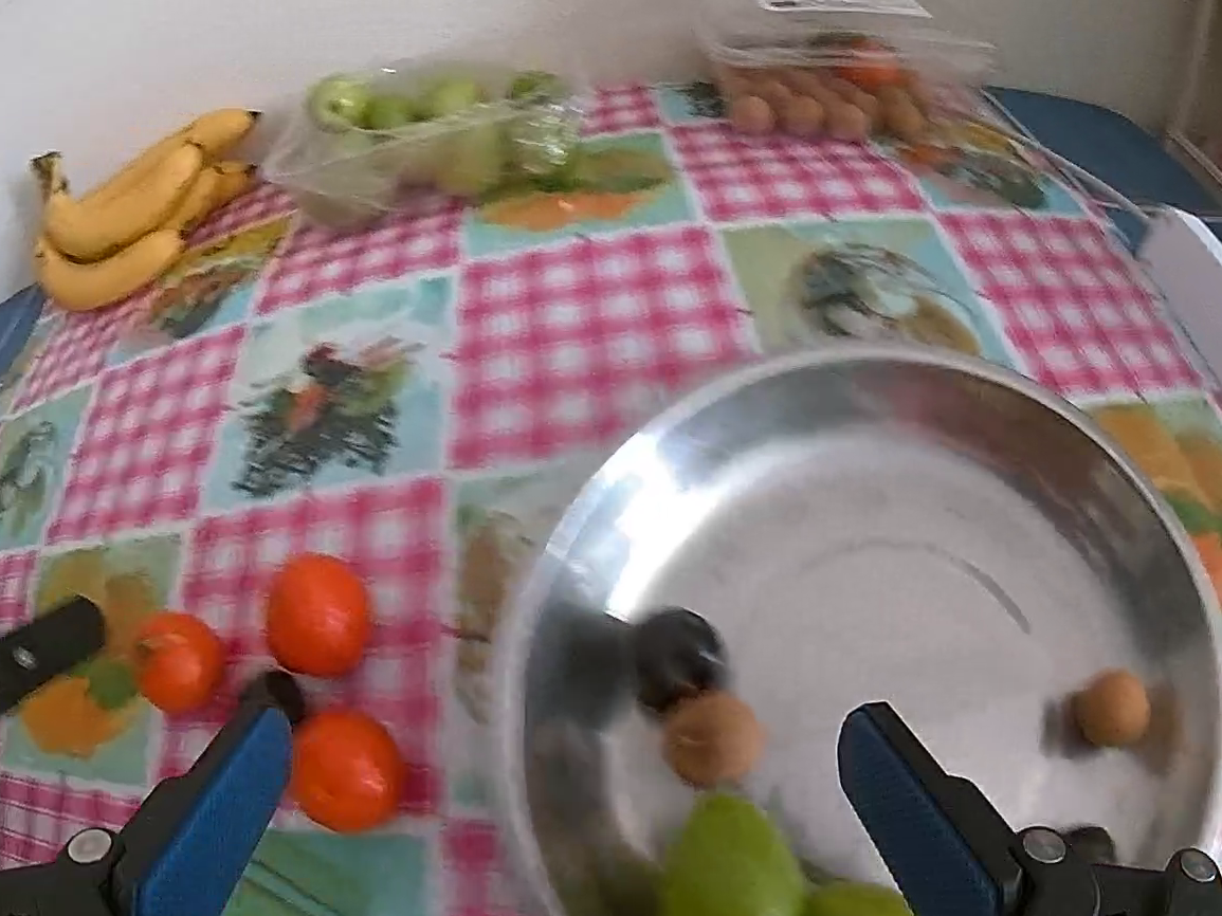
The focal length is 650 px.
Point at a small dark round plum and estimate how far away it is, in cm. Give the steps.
Location: (678, 652)
Endpoints: (635, 673), (718, 636)
Size in pixels = √((718 − 635)² + (673 − 636)²) = 91 px
Real size ≈ 2.5 cm
Depth = focal length × real size / size in pixels = 650 × 2.5 / 91 = 17.9 cm
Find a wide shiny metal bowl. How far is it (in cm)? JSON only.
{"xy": [908, 527], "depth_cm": 19.6}
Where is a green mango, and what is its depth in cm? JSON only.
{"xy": [731, 890], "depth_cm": 13.0}
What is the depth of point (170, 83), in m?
0.342
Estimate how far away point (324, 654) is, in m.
0.189
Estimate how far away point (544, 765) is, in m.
0.161
